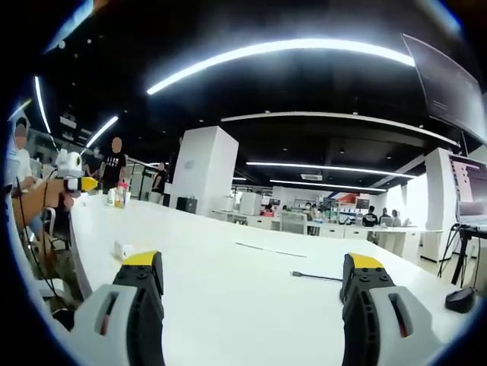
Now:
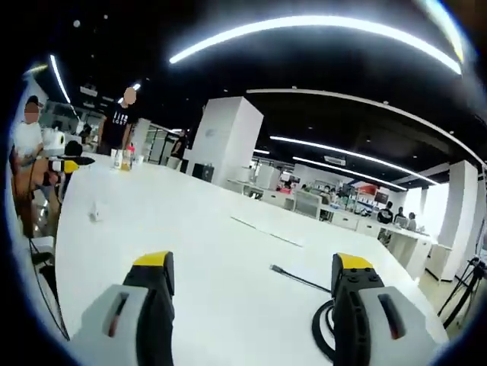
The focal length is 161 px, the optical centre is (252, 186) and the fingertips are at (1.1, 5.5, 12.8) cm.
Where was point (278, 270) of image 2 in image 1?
[298, 274]
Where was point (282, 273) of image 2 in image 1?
[302, 276]
